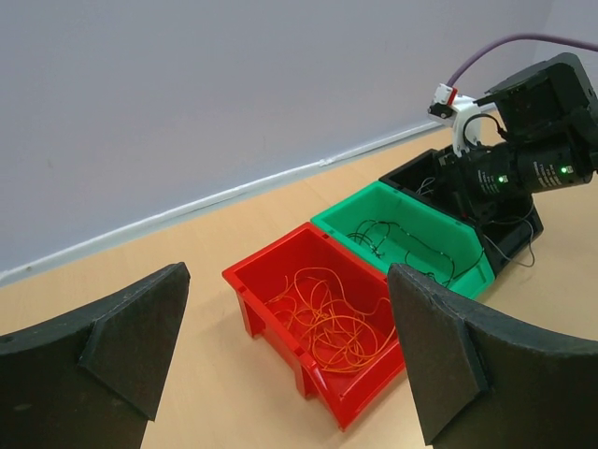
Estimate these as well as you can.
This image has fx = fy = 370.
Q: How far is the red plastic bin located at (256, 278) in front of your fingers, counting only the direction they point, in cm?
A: Estimated 13.3 cm.
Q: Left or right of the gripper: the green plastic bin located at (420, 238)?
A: I'd say right.
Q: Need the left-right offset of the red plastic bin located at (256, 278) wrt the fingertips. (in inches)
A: I'd say 1.7 in to the left.
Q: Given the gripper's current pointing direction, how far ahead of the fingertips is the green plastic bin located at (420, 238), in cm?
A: I'd say 19.7 cm.
